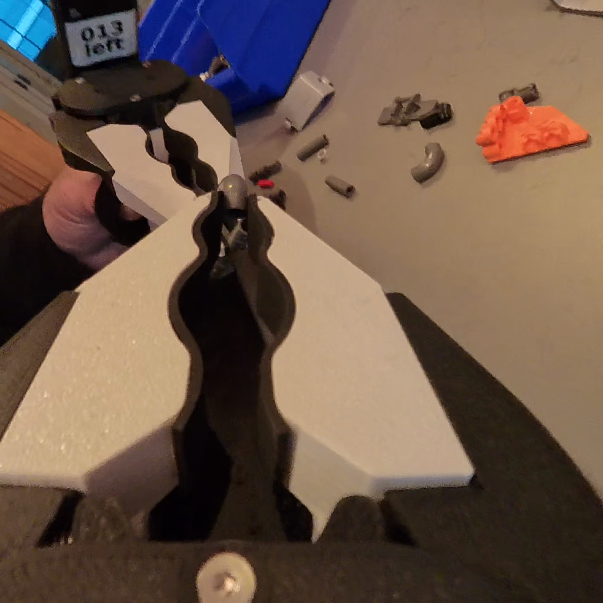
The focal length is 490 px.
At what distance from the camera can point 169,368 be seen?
77 millimetres

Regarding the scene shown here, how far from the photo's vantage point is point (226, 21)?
348 millimetres

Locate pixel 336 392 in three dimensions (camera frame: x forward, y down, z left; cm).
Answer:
(7.8, 1.3, -0.4)

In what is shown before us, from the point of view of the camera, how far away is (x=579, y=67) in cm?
22.4

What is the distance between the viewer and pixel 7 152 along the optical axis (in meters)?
0.65

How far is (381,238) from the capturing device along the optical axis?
10.22 inches

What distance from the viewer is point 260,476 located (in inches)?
8.77

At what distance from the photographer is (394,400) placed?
7.8cm

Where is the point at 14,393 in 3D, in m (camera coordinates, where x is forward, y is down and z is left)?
(0.070, 0.013, 0.043)

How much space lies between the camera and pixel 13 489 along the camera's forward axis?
6.0 centimetres

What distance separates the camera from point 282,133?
1.248 ft

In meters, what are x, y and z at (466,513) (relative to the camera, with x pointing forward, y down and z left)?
(0.067, 0.025, -0.019)
